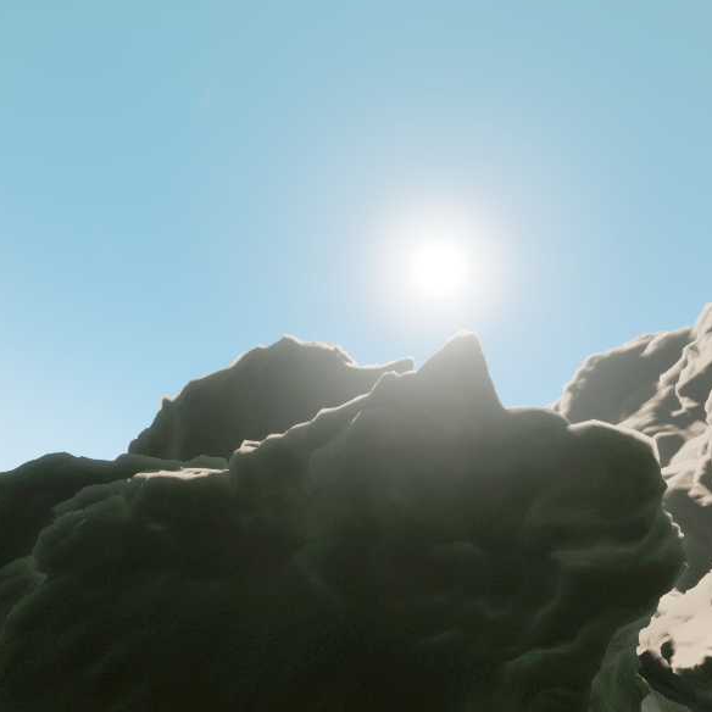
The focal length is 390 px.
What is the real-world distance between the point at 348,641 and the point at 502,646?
12.4ft

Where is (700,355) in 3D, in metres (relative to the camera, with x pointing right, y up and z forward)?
(54.87, -0.27, 63.70)

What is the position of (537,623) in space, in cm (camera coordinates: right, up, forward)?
(449, -670, 969)

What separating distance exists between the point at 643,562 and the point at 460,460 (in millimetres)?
5436

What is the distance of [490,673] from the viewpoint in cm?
978

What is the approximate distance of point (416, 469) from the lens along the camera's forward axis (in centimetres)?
1021

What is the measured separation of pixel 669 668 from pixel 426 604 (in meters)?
28.2

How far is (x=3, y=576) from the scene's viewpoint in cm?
1936

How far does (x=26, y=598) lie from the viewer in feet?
39.5

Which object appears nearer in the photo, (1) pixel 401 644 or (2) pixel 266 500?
(1) pixel 401 644

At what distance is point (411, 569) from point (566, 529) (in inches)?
158

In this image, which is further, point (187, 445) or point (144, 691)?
point (187, 445)

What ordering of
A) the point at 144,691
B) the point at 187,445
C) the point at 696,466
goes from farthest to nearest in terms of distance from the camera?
the point at 696,466 > the point at 187,445 > the point at 144,691

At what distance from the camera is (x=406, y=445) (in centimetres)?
1075

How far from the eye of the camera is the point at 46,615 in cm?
1162

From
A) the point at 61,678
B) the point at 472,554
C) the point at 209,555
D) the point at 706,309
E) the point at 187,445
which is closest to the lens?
the point at 472,554

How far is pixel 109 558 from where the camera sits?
13.3m

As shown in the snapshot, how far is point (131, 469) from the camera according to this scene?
90.2ft

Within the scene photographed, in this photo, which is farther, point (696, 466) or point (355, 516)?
point (696, 466)

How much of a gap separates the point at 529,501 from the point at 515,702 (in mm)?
6127

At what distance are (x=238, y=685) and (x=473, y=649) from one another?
19.4ft

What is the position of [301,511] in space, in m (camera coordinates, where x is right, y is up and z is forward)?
(-1.91, -5.52, 13.53)

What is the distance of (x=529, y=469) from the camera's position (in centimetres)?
955
